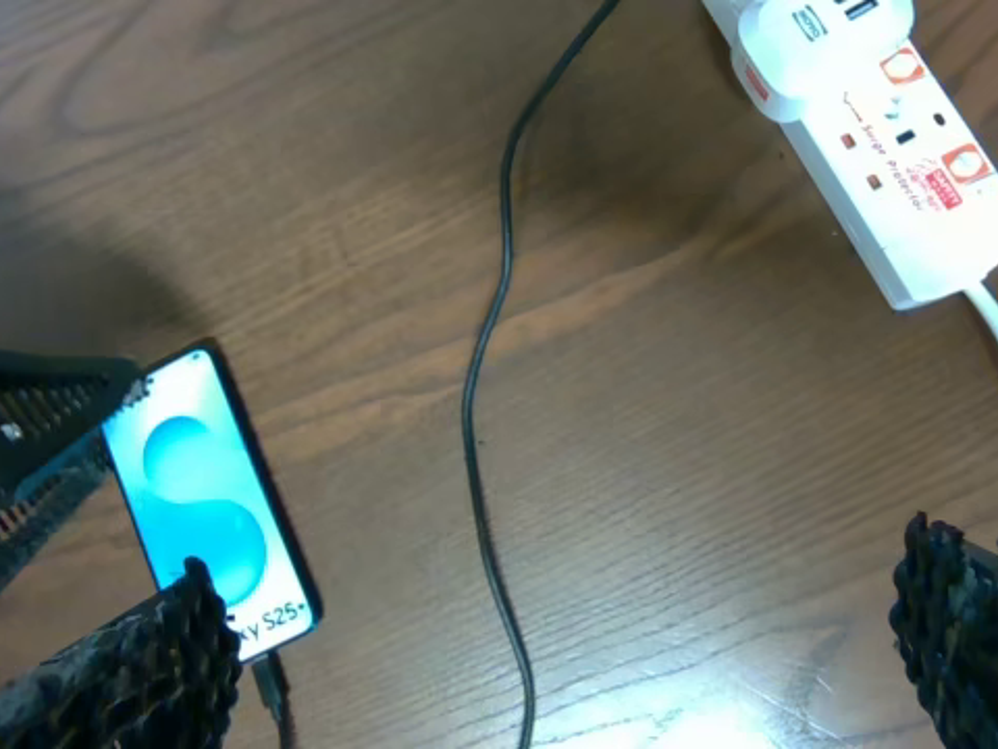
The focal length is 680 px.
Along the line the hand is pointing, how far ahead of the fingertips does the white adapter near x=834, y=75 lie?
A: 463 millimetres
B: 237 millimetres
B
Left/right offset of the white adapter near x=834, y=75 with respect to the end effector?
A: left 122 millimetres
B: right 122 millimetres
B
Is the phone near x=188, y=460 rightward of where the gripper currently is?
A: Yes
B: No
B
Teleop check: in the wrist view, should I jog up or down to line up with the white adapter near x=834, y=75, and how far?
A: down 67 millimetres
B: up 67 millimetres
B
Forward gap along the approach axis between gripper tips and the phone near x=188, y=460?
A: 149 millimetres
B: 99 millimetres
C: 224 millimetres
C
